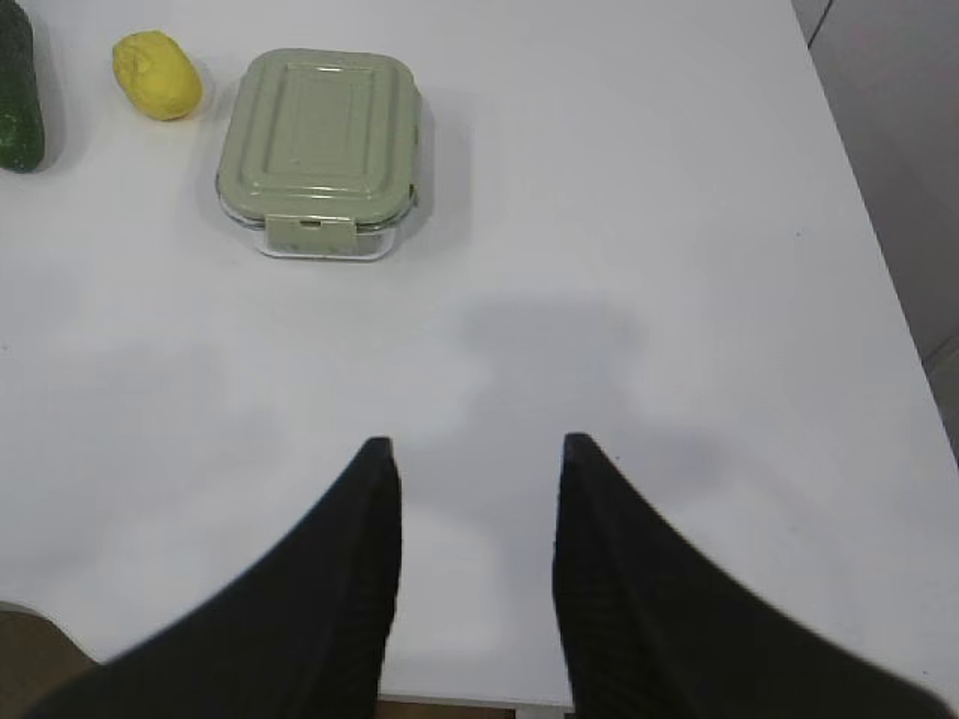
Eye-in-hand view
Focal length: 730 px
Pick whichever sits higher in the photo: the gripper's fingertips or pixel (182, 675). the gripper's fingertips
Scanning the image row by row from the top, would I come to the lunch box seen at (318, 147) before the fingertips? yes
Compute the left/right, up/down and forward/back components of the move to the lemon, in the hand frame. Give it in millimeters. left: 189, up: 27, forward: 389
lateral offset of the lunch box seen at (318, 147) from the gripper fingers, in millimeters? left: 80
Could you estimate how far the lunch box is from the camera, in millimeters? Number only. 404
